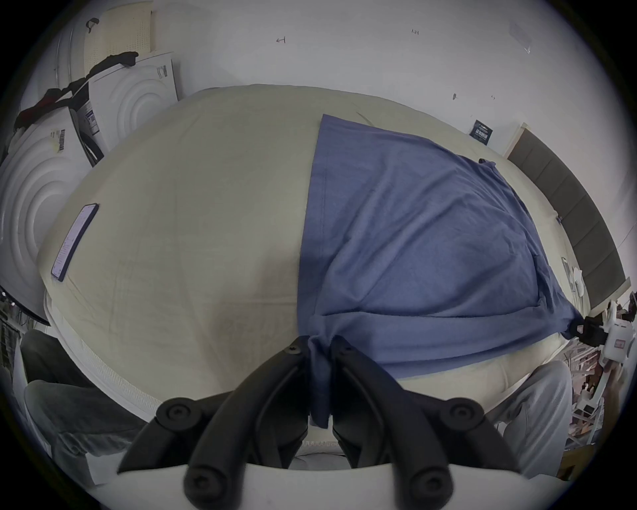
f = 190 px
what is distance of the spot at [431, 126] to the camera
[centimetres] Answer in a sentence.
The depth of the spot at [431, 126] is 53.2 cm.
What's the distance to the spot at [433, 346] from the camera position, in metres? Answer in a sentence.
The camera is separated from the spot at [433, 346] by 0.135 m.
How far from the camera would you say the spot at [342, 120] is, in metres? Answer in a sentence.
The camera sees the spot at [342, 120] at a depth of 0.363 m.
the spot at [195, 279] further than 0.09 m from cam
Yes
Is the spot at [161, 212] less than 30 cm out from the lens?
Yes
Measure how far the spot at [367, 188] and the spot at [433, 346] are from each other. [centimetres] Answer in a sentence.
The straight-line distance between the spot at [367, 188] and the spot at [433, 346] is 20.3 cm.
